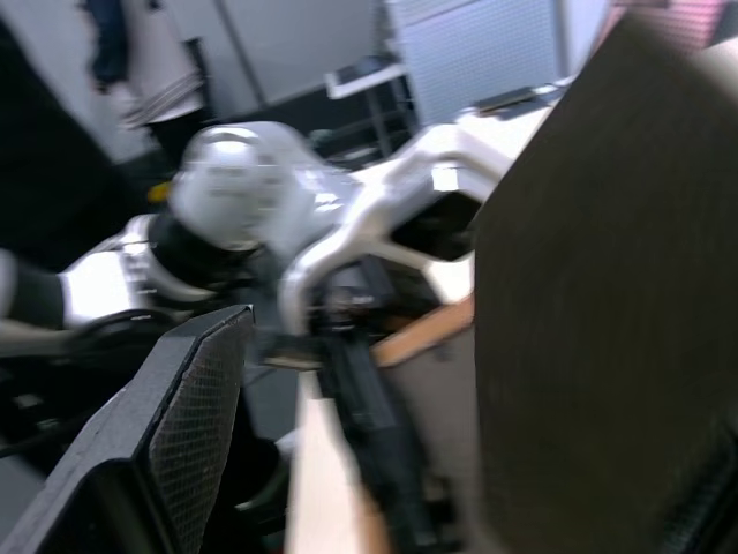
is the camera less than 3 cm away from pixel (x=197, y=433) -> no
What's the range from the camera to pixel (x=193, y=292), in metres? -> 0.279 m
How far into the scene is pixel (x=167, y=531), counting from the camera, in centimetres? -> 6.2 cm
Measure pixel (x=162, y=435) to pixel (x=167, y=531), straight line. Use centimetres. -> 1.3 cm
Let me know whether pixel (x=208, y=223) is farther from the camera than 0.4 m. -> no
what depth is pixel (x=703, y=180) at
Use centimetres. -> 7.1 cm
